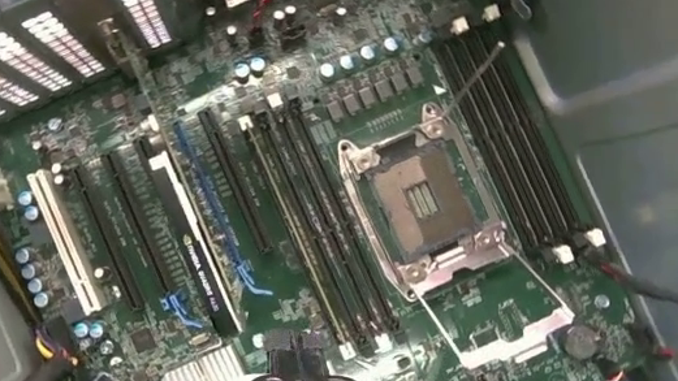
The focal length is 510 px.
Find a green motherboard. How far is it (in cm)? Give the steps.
Location: (302, 170)
Opposite edges: (76, 339), (548, 126)
Apparent size = √((548 - 76)² + (339 - 126)²) = 518 px
Real size ≈ 30.3 cm
Distance = focal length · real size / apparent size = 510 · 30.3 / 518 = 29.8 cm
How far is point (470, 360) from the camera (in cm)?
24.6
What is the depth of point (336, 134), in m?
0.302
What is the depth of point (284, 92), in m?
0.292
